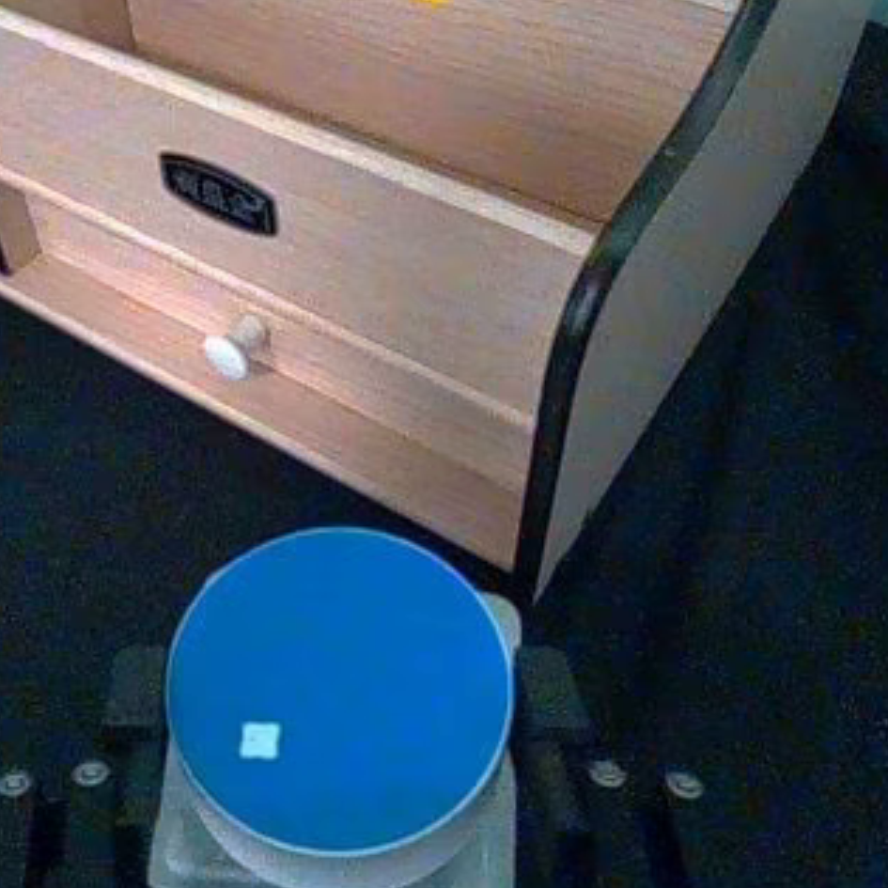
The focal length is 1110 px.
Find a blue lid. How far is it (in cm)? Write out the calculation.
Position in the image: (367, 714)
Edge pixels: (167, 692), (511, 692)
Apparent span = 511 - 167 = 344 px
Actual span ≈ 4.5 cm
Distance from the camera = focal length × actual span / apparent span = 1110 × 4.5 / 344 = 14.5 cm
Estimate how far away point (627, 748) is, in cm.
21.5
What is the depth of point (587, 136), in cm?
23.5
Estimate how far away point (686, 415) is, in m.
0.264
